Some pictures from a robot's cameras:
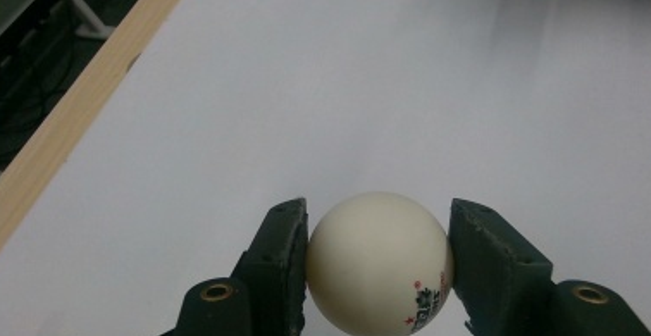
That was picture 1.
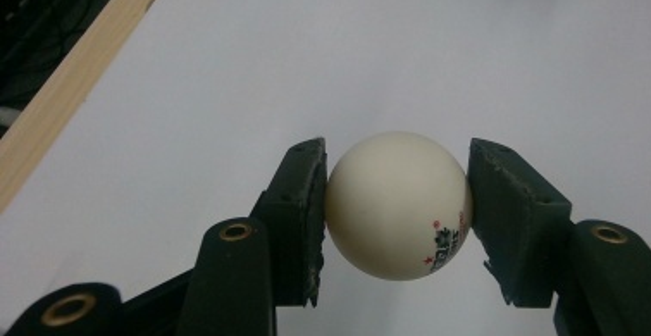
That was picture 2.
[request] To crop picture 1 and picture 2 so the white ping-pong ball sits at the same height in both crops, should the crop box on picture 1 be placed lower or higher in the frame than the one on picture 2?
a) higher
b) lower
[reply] b) lower
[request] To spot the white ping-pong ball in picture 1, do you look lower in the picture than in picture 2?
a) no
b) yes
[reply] b) yes
